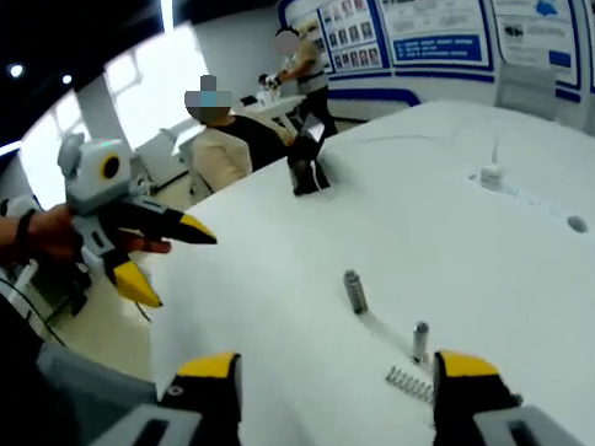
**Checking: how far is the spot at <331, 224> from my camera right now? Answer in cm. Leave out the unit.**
39.8

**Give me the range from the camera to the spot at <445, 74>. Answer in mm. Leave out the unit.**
1753

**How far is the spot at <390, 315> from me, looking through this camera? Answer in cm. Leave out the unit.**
23.7

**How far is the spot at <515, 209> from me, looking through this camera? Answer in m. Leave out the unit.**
0.280

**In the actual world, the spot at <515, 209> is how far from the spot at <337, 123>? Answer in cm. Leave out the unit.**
366.3

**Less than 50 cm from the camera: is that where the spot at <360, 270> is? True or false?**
true

